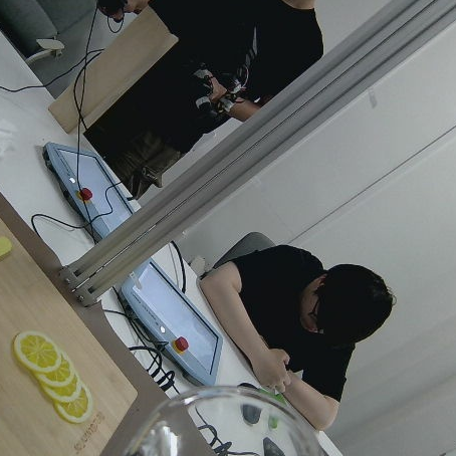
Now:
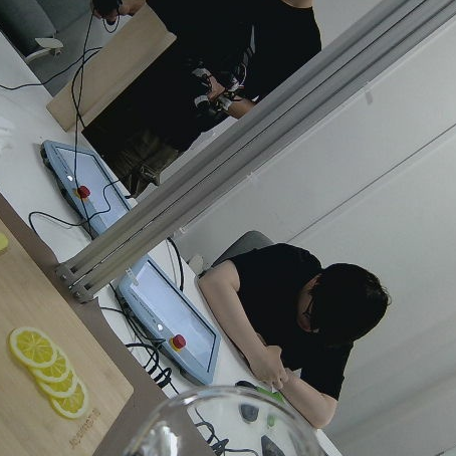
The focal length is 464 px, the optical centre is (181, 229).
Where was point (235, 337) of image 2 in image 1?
[237, 339]
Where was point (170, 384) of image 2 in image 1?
[173, 386]
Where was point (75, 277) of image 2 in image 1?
[79, 280]
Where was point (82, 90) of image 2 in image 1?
[84, 92]
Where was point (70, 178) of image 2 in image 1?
[73, 180]
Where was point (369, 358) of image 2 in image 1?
[370, 359]
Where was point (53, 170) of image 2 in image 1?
[56, 172]
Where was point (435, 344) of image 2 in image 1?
[436, 344]
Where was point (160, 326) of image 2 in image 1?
[162, 329]
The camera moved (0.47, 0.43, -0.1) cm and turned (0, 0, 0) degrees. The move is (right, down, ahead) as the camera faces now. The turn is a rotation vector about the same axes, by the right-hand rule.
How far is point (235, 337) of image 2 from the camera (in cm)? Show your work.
Match in image 1: (237, 339)
Lens distortion: small
Corrected for the turn = (237, 339) rotated by (0, 0, 0) degrees = (237, 339)
Parallax in x = 237 − 235 = 2 px, too small to triangulate
Depth ≈ 128.8 cm
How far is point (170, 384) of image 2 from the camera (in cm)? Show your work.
Match in image 1: (173, 386)
Lens distortion: small
Corrected for the turn = (173, 386) rotated by (0, 0, 0) degrees = (173, 386)
Parallax in x = 173 − 170 = 3 px, too small to triangulate
Depth ≈ 93.1 cm
